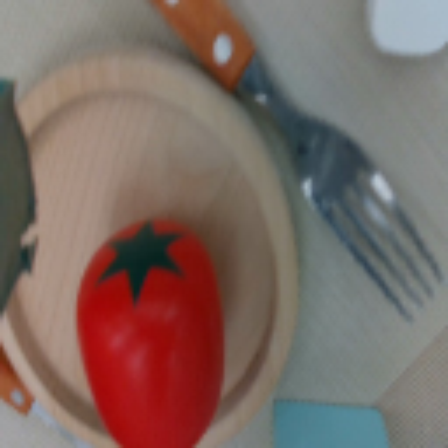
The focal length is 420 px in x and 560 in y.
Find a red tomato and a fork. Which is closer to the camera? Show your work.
Red tomato: pixel (152, 334), depth ≈ 14.0 cm
Fork: pixel (334, 176), depth ≈ 16.8 cm
Comparison: 14.0 < 16.8
Answer: red tomato
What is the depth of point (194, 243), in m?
0.157
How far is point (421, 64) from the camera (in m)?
0.161
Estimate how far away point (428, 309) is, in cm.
19.1
